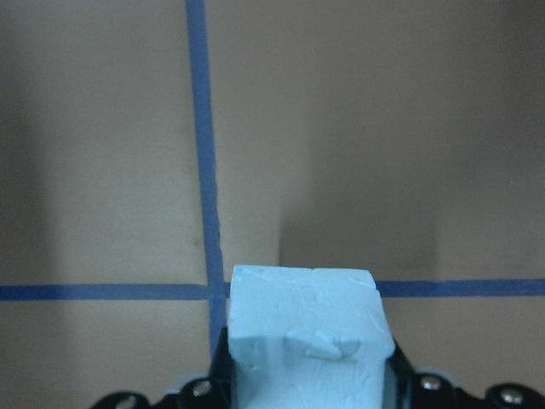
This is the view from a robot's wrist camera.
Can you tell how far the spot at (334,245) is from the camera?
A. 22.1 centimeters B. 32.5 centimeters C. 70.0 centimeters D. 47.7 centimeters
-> A
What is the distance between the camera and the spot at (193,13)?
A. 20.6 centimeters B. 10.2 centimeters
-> A
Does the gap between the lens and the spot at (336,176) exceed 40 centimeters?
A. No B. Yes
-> A
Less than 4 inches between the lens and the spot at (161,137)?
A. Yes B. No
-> B
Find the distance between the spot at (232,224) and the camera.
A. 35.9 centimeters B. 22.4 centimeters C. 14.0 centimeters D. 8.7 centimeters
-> B
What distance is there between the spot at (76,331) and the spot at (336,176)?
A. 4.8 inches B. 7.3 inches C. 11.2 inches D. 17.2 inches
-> B
